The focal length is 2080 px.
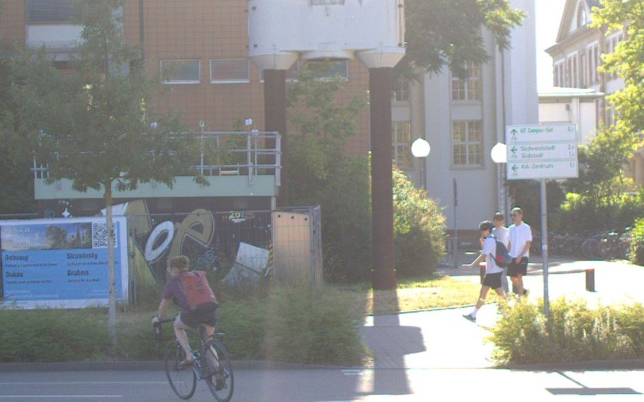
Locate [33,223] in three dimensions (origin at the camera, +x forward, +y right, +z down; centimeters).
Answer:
(4039, -560, 42)

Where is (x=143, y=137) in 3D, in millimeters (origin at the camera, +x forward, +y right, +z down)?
(30185, -2586, -913)

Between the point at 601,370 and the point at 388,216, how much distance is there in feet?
77.7

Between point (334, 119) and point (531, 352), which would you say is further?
point (334, 119)

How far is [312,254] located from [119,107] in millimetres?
11819

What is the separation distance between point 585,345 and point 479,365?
1501 millimetres

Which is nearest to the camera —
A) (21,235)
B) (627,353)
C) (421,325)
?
(627,353)

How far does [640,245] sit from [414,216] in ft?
70.8

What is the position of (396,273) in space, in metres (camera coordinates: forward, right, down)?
(47.40, 1.70, 1.64)

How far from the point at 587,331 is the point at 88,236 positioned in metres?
14.0

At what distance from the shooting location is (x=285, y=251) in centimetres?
4109

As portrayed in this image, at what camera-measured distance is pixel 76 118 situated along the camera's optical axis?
31352 millimetres

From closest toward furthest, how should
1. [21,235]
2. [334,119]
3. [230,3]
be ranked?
1. [21,235]
2. [334,119]
3. [230,3]

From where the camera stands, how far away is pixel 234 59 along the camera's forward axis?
6876 centimetres

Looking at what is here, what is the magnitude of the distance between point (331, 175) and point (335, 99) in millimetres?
3682

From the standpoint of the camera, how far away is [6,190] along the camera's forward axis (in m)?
48.5

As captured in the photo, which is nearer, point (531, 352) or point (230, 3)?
point (531, 352)

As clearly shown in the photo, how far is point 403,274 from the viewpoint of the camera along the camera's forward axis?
4737 cm

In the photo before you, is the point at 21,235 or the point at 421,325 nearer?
the point at 421,325

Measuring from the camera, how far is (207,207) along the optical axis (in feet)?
135

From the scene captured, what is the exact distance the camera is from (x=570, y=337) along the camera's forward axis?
29.0 meters

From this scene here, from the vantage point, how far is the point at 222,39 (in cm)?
6860

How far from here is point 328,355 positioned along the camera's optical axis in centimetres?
2967
